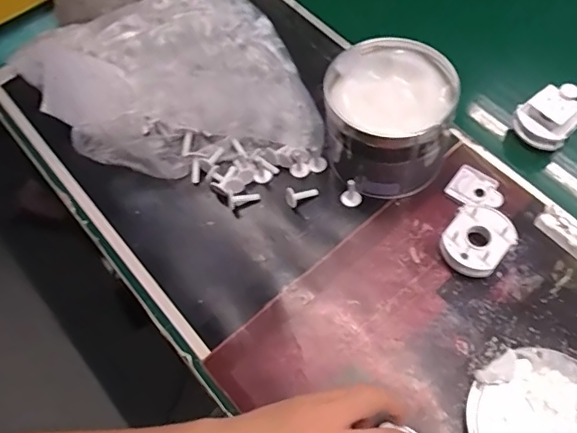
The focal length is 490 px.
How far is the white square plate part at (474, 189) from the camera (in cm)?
52.4
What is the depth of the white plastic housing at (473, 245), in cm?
48.0
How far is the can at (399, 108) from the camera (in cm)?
50.7
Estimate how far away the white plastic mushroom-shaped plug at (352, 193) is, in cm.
51.0
